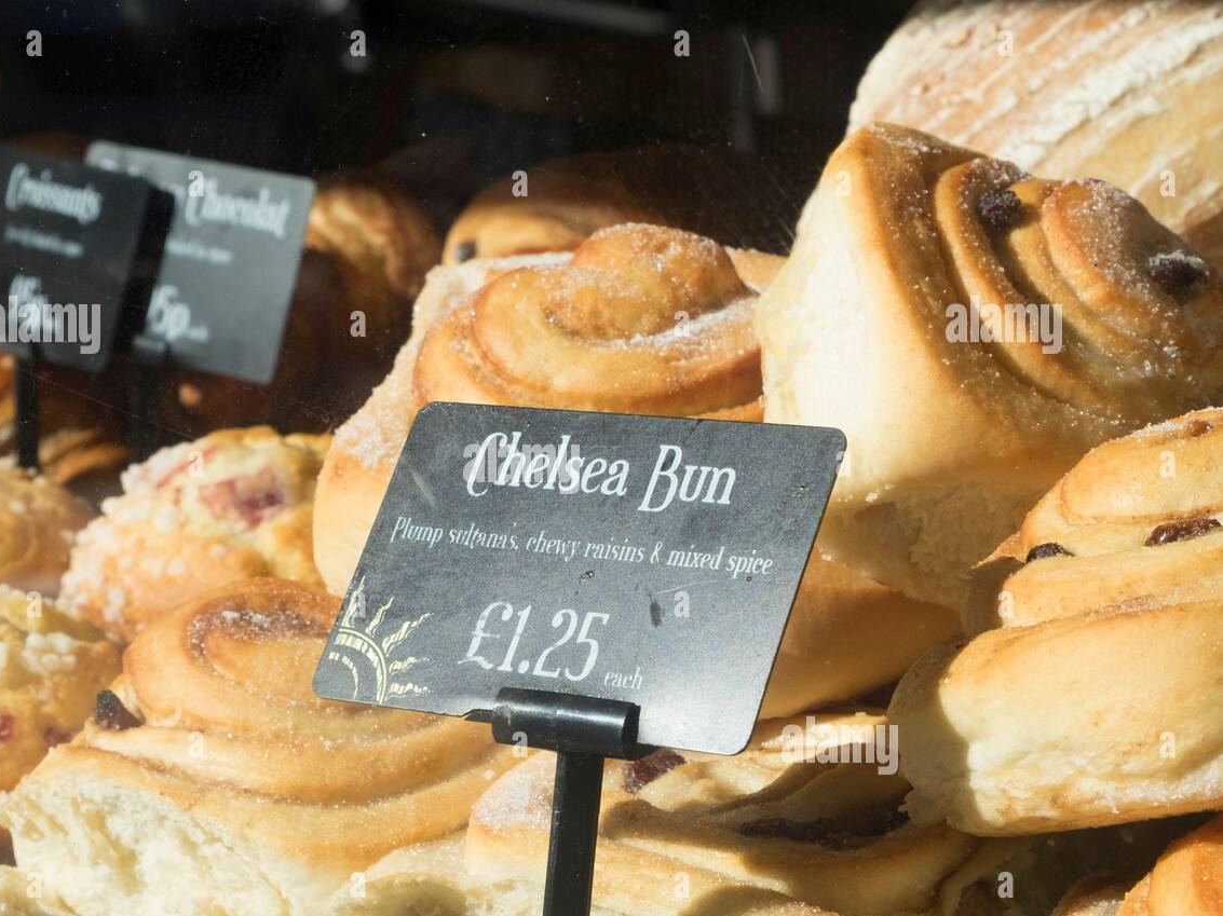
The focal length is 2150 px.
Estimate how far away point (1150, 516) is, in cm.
40.1
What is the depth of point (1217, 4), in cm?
54.4
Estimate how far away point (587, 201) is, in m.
0.540
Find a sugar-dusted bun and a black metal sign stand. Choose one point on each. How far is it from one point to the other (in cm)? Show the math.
Sugar-dusted bun: pixel (705, 849), depth: about 41.6 cm
Black metal sign stand: pixel (573, 783), depth: about 38.2 cm
Difference across the image: about 3.1 cm
Depth difference = 41.6 - 38.2 = 3.4 cm
Total distance = sqrt(difference across the image^2 + depth difference^2) = sqrt(3.1^2 + 3.4^2) = 4.6 cm
